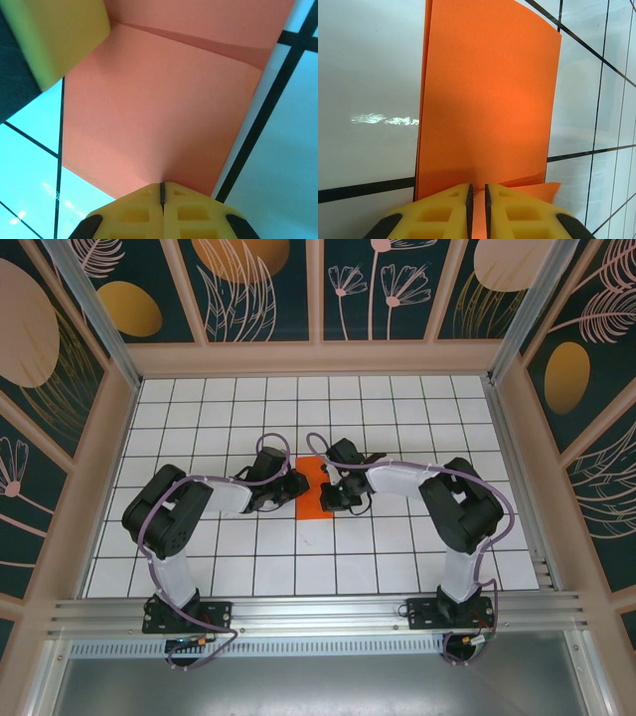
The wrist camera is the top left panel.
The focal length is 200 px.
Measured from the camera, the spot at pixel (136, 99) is 92 millimetres away.
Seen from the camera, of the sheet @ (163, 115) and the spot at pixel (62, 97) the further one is the spot at pixel (62, 97).
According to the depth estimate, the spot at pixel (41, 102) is 125 millimetres from the camera.
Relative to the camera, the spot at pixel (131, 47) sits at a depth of 86 millimetres.
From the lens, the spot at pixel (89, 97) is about 105 millimetres away.
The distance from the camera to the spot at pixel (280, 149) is 71 millimetres.
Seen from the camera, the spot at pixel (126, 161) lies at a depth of 106 millimetres.
